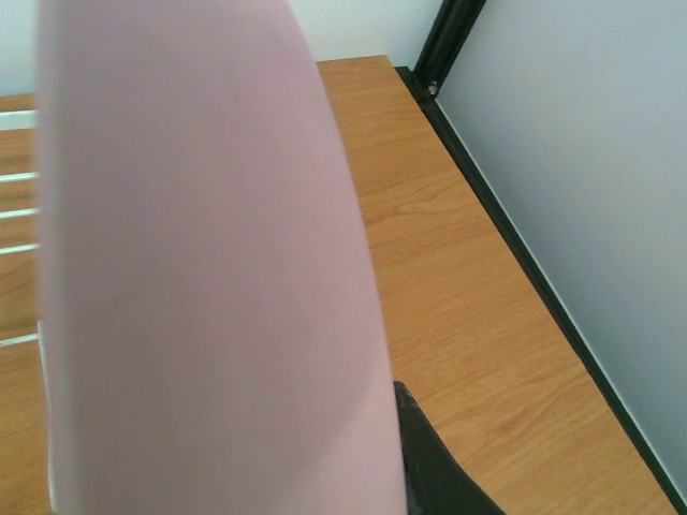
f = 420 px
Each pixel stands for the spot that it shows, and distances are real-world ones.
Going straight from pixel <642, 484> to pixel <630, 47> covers 321 millimetres.
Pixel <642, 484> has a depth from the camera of 302 millimetres.
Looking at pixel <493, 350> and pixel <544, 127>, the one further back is pixel <544, 127>.
